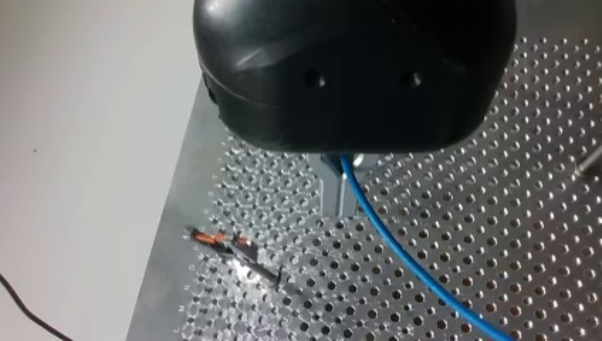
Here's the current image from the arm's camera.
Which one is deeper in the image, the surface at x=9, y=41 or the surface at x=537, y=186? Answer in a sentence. Between the surface at x=537, y=186 and the surface at x=9, y=41, the object deeper in the scene is the surface at x=9, y=41.
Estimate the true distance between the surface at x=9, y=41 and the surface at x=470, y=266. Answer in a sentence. The segment joining the surface at x=9, y=41 and the surface at x=470, y=266 has a length of 69.0cm.
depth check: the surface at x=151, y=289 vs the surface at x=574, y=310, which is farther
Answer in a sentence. Looking at the surface at x=151, y=289 and the surface at x=574, y=310, the one further back is the surface at x=151, y=289.
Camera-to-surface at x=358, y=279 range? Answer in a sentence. Seen from the camera, the surface at x=358, y=279 lies at a depth of 39.9cm.
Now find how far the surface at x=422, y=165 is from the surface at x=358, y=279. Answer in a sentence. Taking depth into account, the surface at x=358, y=279 and the surface at x=422, y=165 are 13.0cm apart.
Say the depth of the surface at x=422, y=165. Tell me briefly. The camera is separated from the surface at x=422, y=165 by 43.0cm.
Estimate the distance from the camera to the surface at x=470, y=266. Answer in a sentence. The z-distance from the camera to the surface at x=470, y=266 is 38.8cm.
